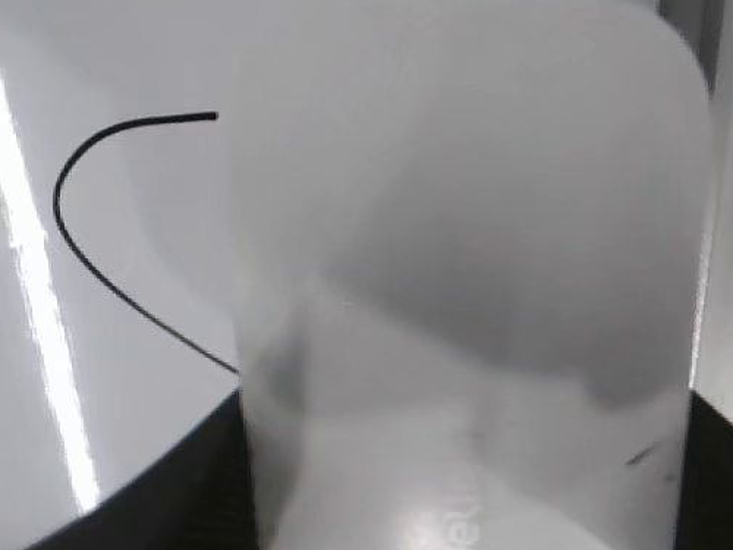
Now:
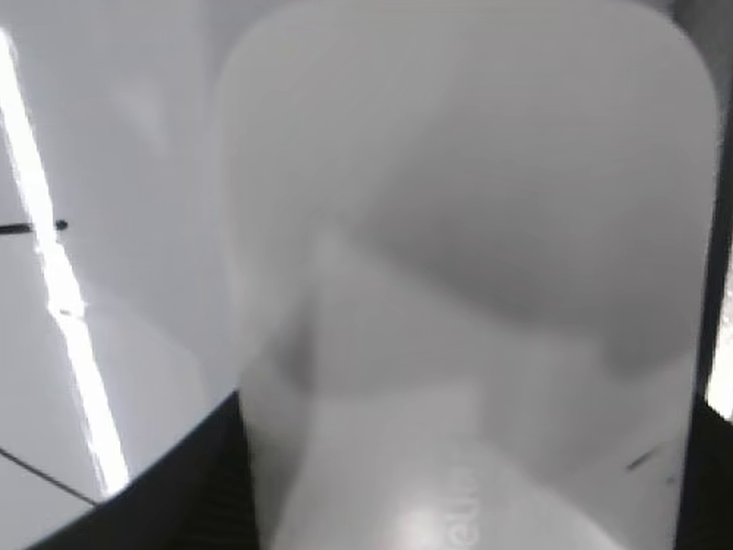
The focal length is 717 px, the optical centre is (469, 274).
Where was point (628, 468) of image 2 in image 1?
moved
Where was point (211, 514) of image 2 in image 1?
on the gripper
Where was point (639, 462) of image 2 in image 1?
moved
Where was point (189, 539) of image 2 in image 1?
on the gripper
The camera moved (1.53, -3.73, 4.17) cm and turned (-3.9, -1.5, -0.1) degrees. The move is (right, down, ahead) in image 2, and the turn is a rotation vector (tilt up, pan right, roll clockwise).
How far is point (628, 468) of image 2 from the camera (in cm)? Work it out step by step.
Match in image 1: it moved, so can't triangulate
Depth by eye: about 9.9 cm
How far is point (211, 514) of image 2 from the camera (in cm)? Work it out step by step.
Match in image 1: it moves with the camera, so can't triangulate
Depth by eye: about 8.5 cm
